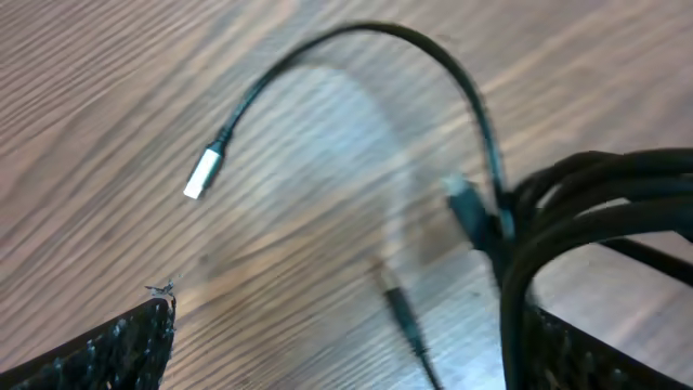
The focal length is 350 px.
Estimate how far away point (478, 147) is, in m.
0.206
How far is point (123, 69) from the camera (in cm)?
20.1
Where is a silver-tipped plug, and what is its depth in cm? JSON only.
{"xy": [208, 166], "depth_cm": 20.2}
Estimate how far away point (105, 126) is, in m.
0.201
